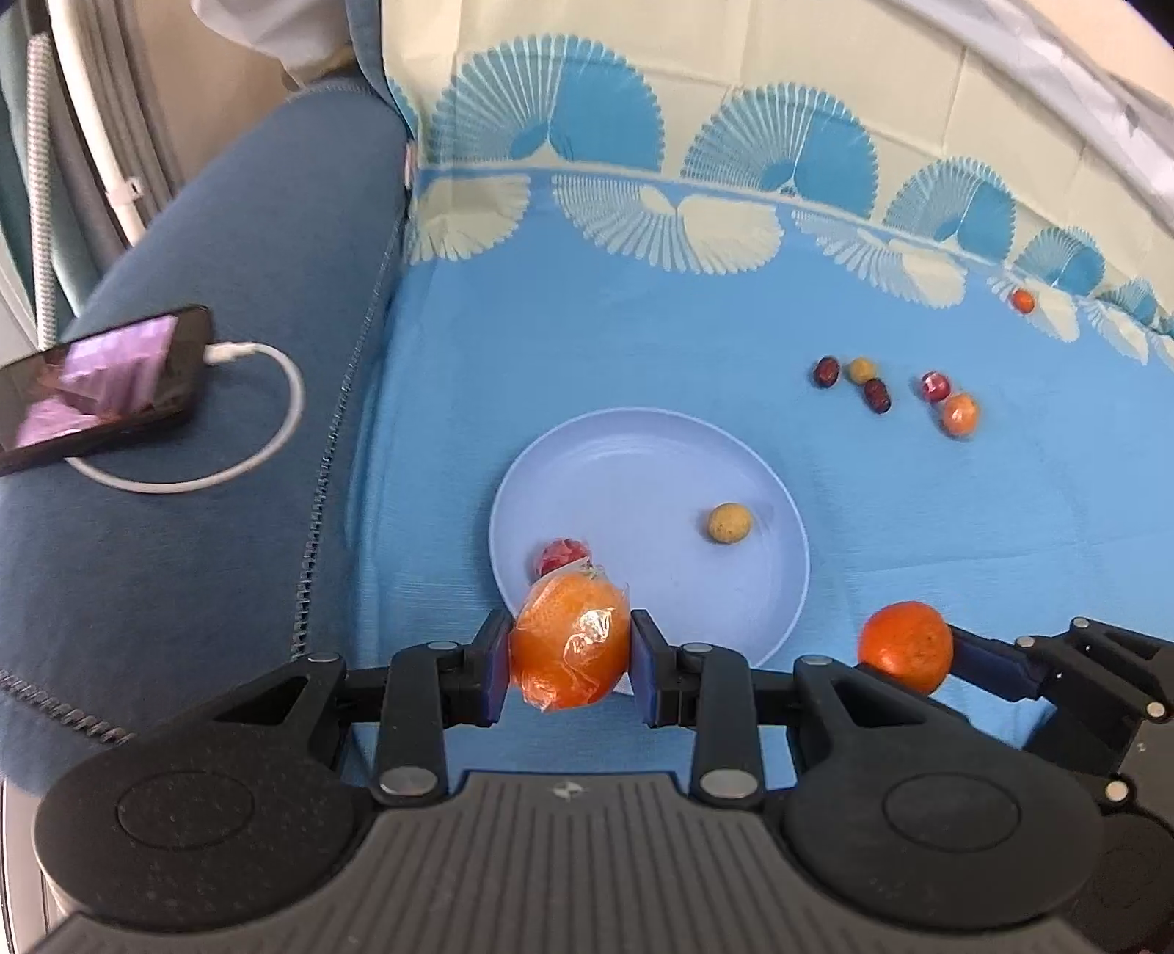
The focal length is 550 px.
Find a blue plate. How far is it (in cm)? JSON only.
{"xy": [646, 478], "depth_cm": 36.9}
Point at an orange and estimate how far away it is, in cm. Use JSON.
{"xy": [569, 643], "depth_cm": 13.0}
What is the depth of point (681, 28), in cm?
42.8
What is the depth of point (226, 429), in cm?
21.2
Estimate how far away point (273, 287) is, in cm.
27.9
